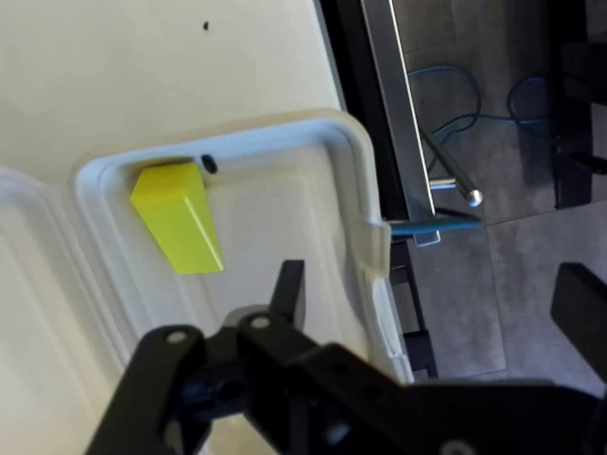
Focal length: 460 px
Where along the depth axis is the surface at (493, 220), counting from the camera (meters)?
Somewhere near 1.213 m.
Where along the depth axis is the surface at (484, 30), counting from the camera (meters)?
Somewhere near 1.048 m.
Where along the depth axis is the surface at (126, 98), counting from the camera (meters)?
Somewhere near 0.267 m.
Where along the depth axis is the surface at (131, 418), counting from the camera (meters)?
Somewhere near 0.086 m.
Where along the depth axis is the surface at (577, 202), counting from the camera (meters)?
Somewhere near 1.114 m.
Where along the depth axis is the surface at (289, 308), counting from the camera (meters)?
Somewhere near 0.126 m.
